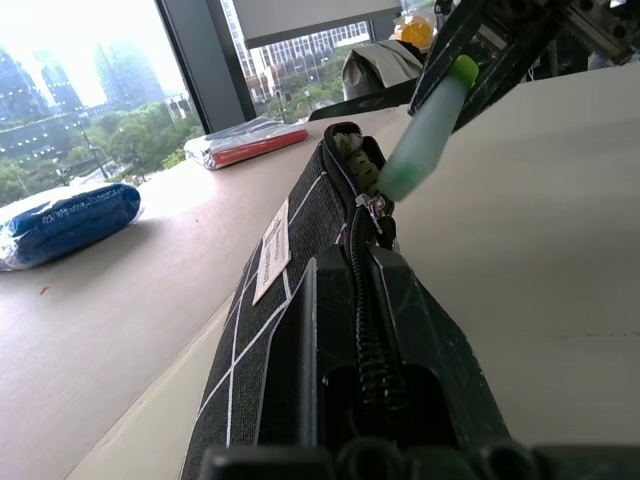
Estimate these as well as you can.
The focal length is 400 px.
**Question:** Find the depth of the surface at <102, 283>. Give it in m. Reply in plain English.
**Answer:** The depth at the surface at <102, 283> is 0.339 meters.

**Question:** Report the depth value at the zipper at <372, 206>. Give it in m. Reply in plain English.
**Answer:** In this image, the depth of the zipper at <372, 206> is roughly 0.116 meters.

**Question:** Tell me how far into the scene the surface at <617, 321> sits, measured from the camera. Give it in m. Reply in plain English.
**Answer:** As far as I can tell, the surface at <617, 321> is 0.160 meters from the camera.

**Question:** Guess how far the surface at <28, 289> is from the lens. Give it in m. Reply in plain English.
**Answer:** Measured from the camera, the surface at <28, 289> is 0.372 meters away.

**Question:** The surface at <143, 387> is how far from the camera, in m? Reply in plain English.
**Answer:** The z-distance from the camera to the surface at <143, 387> is 0.207 meters.

